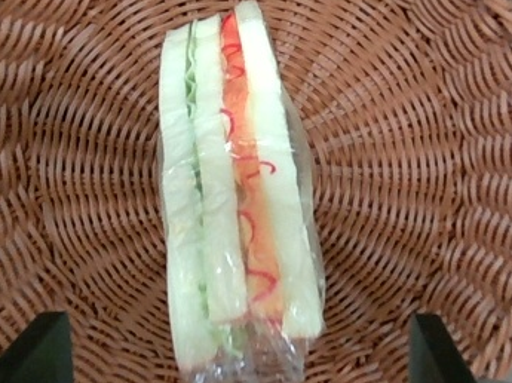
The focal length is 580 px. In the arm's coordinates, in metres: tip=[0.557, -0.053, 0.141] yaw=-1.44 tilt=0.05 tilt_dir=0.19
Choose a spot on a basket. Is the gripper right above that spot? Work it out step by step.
Basket: pixel (432, 27)
Where the gripper would land: (248, 297)
Gap right in the picture ≈ 0.083 m
Gap up in the picture ≈ 0.091 m
Picture right, in the arm's axes = (cos(yaw), sin(yaw)) = (cos(-1.44), sin(-1.44)) = (0.130, -0.991)
Picture up, in the arm's axes = (-sin(yaw), cos(yaw)) = (0.991, 0.130)
Move = gap right × picture right + gap up × picture up = 0.083 × (0.130, -0.991) + 0.091 × (0.991, 0.130) = (0.101, -0.070) m
Target = tip + move = (0.557, -0.053) + (0.101, -0.070) = (0.658, -0.123) m
Length of the move = √(0.101² + (-0.070)²) = 0.123 m
Lined up (within 0.02 m)? 0.123 ≥ 0.02, so no
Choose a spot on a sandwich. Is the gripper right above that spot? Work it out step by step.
Sandwich: pixel (235, 221)
Where the gripper would land: (248, 297)
Gap right in the picture ≈ -0.005 m
Gap up in the picture ≈ 0.021 m
Picture right, in the arm's axes = (cos(yaw), sin(yaw)) = (cos(-1.44), sin(-1.44)) = (0.130, -0.991)
Picture up, in the arm's axes = (-sin(yaw), cos(yaw)) = (0.991, 0.130)
Move = gap right × picture right + gap up × picture up = -0.005 × (0.130, -0.991) + 0.021 × (0.991, 0.130) = (0.020, 0.008) m
Target = tip + move = (0.557, -0.053) + (0.020, 0.008) = (0.577, -0.045) m
Length of the move = √(0.020² + 0.008²) = 0.022 m
Lined up (within 0.02 m)? 0.022 ≥ 0.02, so no
